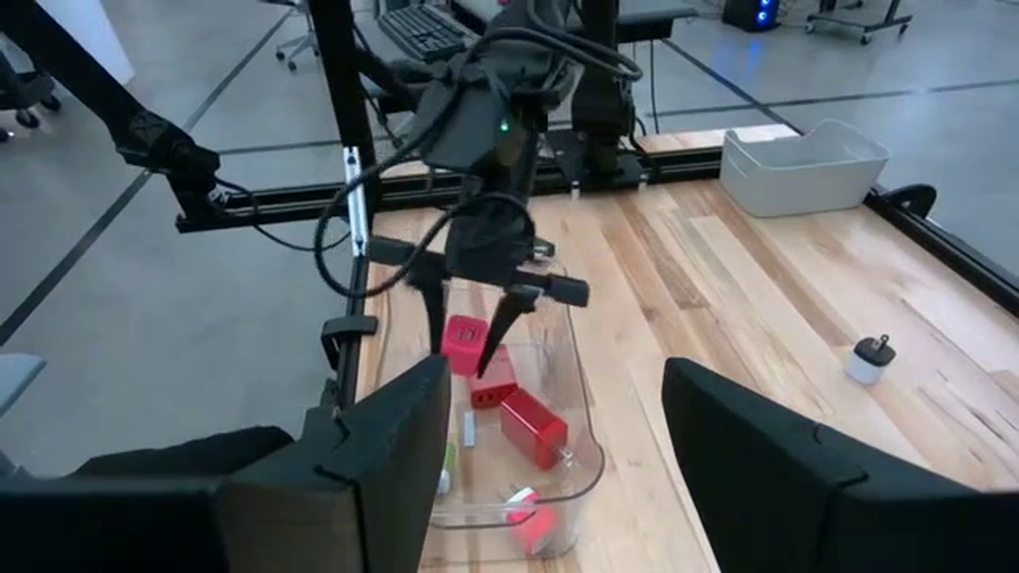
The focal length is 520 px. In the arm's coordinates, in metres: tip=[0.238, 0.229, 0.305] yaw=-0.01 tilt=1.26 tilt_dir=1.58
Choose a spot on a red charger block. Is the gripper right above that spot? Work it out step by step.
Red charger block: at (535, 430)
Going straight down, the gripper lands: below the image
Offset right in the image ≈ -0.006 m
Offset up in the image ≈ 0.187 m
Image right, in the arm's axes = (cos(yaw), sin(yaw)) = (cos(-0.01), sin(-0.01)) = (1.000, -0.010)
Image up, in the arm's axes = (-sin(yaw), cos(yaw)) = (0.010, 1.000)
Move = offset right · image right + offset up · image up = -0.006 · (1.000, -0.010) + 0.187 · (0.010, 1.000) = (-0.004, 0.187) m
New position = tip + move = (0.238, 0.229) + (-0.004, 0.187) = (0.234, 0.416) m
Distance to move = √((-0.004)² + 0.187²) = 0.187 m
Lined up (within 0.02 m)? 0.187 ≥ 0.02, so no
